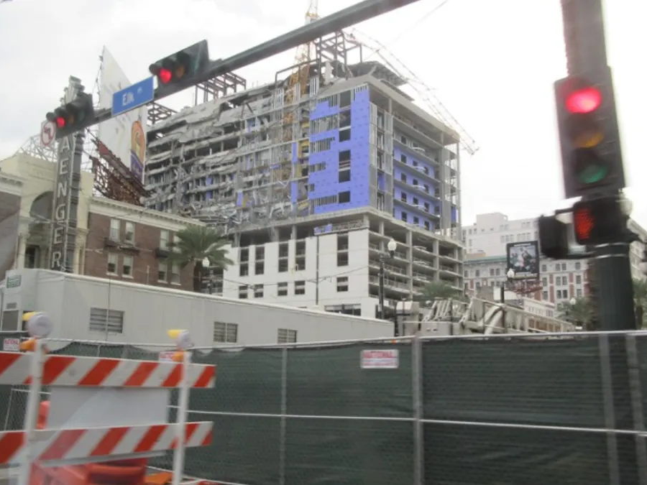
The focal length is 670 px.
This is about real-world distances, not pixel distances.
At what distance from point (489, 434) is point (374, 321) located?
19.6 metres

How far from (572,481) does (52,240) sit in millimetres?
42165

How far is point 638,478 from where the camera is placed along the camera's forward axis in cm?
633

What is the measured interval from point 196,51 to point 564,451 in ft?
27.3

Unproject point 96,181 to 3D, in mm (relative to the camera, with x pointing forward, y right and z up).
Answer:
(73276, -25271, 6803)

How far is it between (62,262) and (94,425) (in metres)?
40.7

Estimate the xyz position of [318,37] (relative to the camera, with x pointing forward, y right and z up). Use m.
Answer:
(10.52, -0.09, 3.22)

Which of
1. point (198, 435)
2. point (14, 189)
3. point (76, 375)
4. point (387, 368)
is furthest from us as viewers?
point (14, 189)

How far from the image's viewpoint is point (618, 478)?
6.44 meters

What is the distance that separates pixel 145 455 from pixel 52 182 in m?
46.5

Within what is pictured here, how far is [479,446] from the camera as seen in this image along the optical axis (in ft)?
24.2

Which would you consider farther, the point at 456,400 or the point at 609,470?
the point at 456,400

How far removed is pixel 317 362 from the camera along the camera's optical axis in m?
9.14

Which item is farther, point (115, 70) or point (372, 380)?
point (115, 70)

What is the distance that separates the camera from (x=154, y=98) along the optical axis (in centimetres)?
1226

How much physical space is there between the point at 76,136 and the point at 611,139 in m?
41.2

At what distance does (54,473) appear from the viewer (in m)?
5.28

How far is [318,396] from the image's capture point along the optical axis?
899cm

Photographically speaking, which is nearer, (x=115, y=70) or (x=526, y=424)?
(x=526, y=424)

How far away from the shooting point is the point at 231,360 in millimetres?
10070

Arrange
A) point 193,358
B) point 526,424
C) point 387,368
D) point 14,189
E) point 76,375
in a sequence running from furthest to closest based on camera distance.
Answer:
1. point 14,189
2. point 193,358
3. point 387,368
4. point 526,424
5. point 76,375

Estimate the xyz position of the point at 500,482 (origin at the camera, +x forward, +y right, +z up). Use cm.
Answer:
(714, 186, -253)

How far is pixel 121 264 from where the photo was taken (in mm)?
55453
